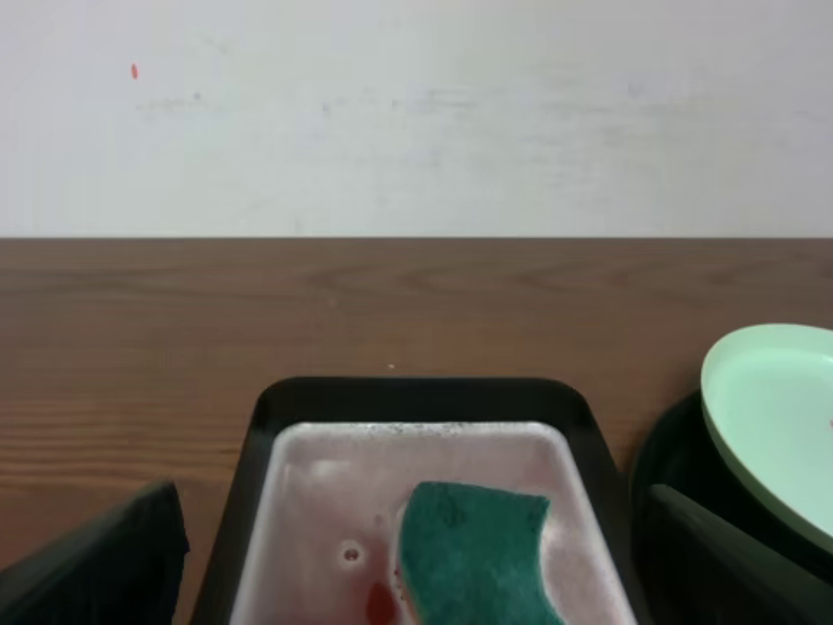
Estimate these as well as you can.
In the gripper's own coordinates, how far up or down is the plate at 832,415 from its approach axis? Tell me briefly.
Move the gripper 5.3 inches down.
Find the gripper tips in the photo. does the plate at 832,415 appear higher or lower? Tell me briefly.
In the photo, the plate at 832,415 appears higher than the gripper tips.
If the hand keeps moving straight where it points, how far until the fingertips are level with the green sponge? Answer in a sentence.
The forward distance from the fingertips along the approach axis to the green sponge is 4.3 inches.
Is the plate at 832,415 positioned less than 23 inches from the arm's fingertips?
yes
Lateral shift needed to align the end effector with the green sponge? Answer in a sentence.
The side offset from the fingertips to the green sponge works out to 1.0 inches right.
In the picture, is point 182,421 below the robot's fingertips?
No.
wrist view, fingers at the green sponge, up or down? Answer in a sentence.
To aim directly at the green sponge, the end effector must shift, in its own camera frame, down.
